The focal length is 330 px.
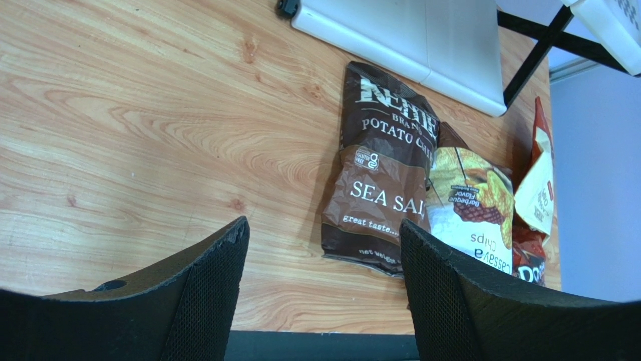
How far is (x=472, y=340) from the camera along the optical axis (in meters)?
0.076

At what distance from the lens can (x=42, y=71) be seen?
0.817ft

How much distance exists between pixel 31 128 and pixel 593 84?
1.058 metres

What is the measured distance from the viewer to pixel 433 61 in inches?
19.97

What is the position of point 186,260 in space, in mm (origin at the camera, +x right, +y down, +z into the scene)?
(-40, 22, 93)

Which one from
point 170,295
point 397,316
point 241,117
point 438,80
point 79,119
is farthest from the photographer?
point 438,80

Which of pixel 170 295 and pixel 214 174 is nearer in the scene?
pixel 170 295

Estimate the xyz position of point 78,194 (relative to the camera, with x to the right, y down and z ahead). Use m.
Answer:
(-0.192, 0.008, 0.251)

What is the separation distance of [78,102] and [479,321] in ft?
1.033

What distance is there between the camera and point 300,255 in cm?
35.4

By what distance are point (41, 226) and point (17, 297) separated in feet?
0.849

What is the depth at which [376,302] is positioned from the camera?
0.405 m

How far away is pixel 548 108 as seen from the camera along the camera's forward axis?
815 millimetres

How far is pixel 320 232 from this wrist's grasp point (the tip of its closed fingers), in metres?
0.226

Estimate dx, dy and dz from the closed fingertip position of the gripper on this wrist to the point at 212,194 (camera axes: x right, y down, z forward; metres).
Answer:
(-0.107, -0.008, 0.160)

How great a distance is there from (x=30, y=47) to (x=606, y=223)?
991mm

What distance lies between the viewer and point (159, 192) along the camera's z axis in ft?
0.931

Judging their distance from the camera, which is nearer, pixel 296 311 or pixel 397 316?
pixel 296 311

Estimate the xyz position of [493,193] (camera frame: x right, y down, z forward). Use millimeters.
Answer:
(232, 14, 445)

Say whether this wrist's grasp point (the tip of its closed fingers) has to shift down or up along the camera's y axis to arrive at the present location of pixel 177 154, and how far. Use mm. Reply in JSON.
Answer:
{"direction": "up", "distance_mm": 46}

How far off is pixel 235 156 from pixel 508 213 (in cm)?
37.5

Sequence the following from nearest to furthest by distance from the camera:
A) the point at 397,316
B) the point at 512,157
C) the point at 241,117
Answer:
1. the point at 241,117
2. the point at 397,316
3. the point at 512,157

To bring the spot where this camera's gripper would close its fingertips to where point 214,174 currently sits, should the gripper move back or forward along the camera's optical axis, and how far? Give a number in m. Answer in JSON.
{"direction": "forward", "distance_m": 0.164}

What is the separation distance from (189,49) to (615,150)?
896 mm

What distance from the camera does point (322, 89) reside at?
405 mm

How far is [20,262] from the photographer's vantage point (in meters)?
0.227

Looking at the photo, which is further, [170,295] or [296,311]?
[296,311]
